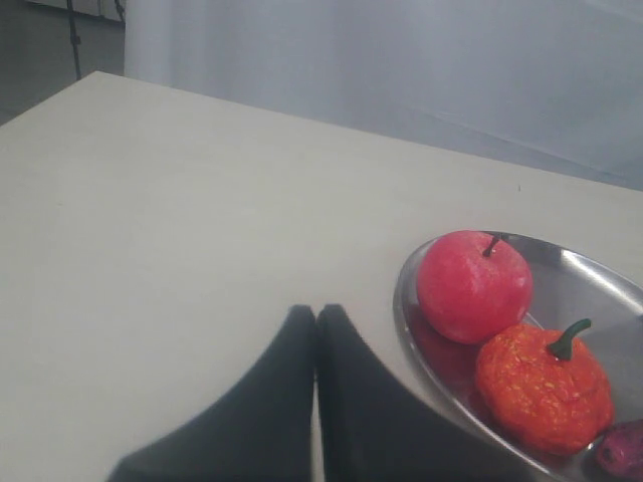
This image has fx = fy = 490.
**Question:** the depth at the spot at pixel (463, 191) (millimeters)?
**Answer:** About 583 mm from the camera.

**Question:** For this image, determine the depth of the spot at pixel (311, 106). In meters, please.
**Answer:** It's roughly 1.026 m from the lens.

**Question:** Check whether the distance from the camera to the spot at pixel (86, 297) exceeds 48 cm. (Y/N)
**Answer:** N

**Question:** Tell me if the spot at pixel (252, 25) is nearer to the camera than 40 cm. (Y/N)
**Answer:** N

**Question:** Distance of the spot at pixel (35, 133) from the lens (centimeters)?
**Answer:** Approximately 50.4 cm.

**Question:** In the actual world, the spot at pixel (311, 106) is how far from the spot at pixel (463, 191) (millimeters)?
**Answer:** Around 520 mm.

